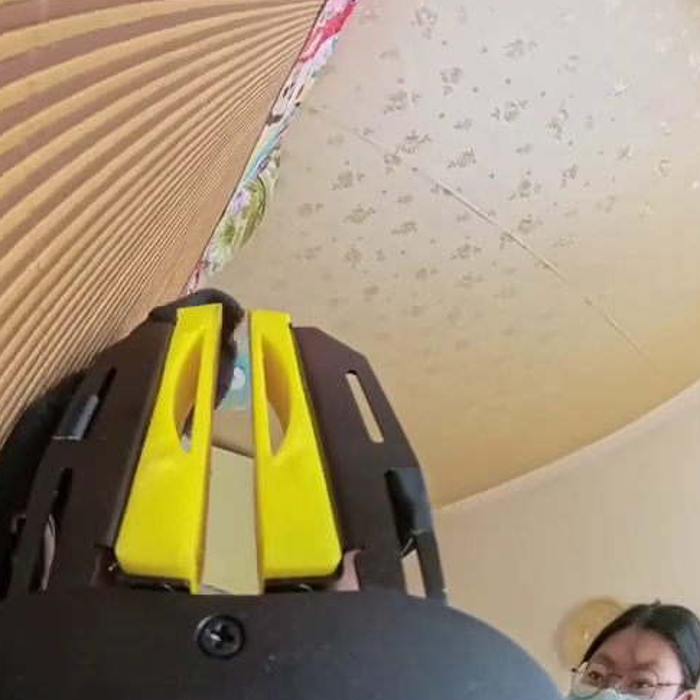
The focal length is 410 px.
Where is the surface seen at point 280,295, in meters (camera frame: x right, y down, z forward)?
(-0.311, -0.251, 1.834)

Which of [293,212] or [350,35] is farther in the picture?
[293,212]

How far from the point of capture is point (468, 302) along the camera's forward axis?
1.768m

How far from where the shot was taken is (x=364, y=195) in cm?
144.2

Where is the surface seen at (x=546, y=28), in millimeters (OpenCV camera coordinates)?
(659, -917, 946)

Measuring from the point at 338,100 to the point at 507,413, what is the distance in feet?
6.151

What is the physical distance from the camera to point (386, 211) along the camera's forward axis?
148.5cm

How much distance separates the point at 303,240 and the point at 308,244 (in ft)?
0.090

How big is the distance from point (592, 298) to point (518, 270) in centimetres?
39.8

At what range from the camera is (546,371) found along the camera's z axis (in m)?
2.035

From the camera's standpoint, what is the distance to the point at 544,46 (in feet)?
3.249

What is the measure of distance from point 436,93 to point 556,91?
1.304 feet

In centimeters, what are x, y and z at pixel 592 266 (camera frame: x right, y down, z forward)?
(102.1, -31.8, 155.9)

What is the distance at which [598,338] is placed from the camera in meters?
1.843

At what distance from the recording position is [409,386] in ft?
7.296

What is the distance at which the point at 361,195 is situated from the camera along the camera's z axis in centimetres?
144.2

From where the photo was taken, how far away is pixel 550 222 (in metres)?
1.444

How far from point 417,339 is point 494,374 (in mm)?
475

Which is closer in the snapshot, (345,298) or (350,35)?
(350,35)

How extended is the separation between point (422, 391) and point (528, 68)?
5.296 feet
